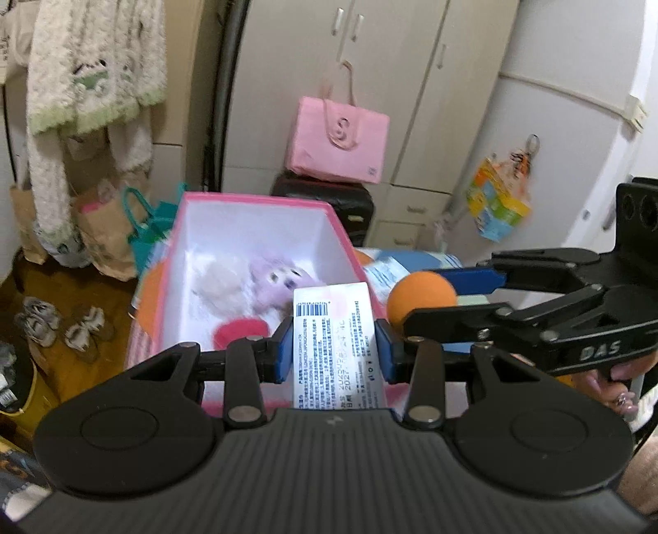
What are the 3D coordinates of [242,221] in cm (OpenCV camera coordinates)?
(-12.4, -4.5, 40.8)

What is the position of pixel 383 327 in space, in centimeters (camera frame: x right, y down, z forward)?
(2.2, 3.2, 12.8)

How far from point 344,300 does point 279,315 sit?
0.256m

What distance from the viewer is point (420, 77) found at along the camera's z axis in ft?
3.229

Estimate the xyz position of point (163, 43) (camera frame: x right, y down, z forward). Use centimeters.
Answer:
(-55.0, -68.4, 70.8)

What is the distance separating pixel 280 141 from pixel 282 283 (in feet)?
2.628

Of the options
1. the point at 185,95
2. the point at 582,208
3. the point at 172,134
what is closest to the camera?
the point at 582,208

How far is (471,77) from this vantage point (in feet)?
3.307

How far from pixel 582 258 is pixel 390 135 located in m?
1.067

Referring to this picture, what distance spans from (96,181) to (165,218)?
41.1 cm

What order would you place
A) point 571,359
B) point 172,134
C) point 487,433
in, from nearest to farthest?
1. point 487,433
2. point 571,359
3. point 172,134

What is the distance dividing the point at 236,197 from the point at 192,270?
4.76 inches

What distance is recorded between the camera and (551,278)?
0.523 feet

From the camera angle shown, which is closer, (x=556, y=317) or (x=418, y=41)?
(x=556, y=317)

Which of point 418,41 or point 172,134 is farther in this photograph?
point 172,134

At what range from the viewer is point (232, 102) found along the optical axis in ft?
2.957

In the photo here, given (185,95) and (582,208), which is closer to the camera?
(582,208)

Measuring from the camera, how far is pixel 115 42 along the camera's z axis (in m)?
0.528

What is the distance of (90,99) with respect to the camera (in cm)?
52.3

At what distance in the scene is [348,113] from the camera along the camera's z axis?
37.75 inches

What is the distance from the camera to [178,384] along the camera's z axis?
0.067 m

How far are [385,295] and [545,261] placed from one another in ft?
0.959

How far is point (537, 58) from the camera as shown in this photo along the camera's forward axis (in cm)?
81.7
